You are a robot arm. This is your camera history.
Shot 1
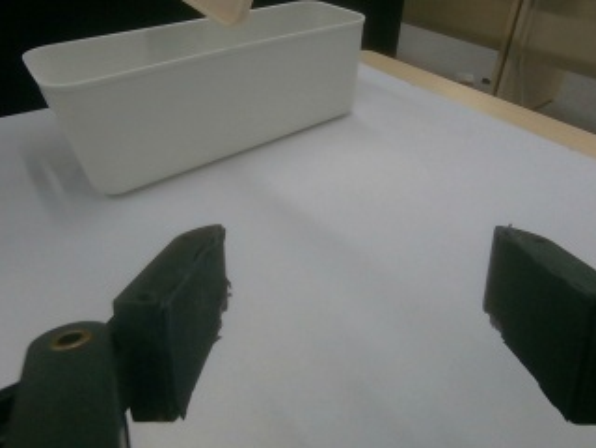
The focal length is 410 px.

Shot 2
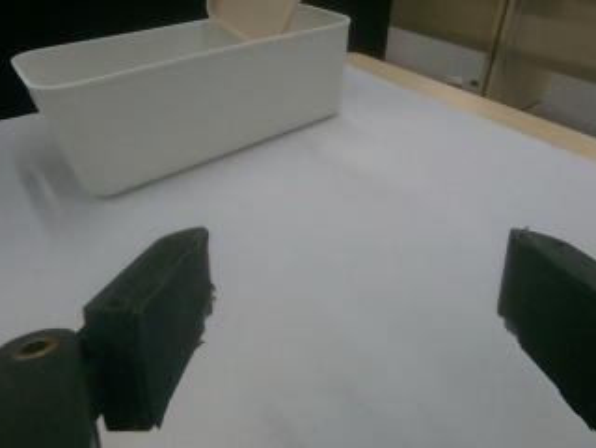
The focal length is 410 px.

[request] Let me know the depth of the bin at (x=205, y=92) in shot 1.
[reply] 312 millimetres.
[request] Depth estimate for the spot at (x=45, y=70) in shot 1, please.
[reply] 332 millimetres.
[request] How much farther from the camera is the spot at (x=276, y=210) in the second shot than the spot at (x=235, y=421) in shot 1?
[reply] 118 millimetres.
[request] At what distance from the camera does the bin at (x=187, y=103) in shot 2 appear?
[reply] 318 millimetres.
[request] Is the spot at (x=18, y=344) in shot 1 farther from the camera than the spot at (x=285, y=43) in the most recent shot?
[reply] No.
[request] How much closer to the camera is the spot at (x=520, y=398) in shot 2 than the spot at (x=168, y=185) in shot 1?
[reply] 141 millimetres.
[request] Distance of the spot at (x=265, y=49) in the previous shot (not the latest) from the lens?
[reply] 322 millimetres.
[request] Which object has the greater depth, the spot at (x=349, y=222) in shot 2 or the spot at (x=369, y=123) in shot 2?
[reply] The spot at (x=369, y=123) in shot 2.
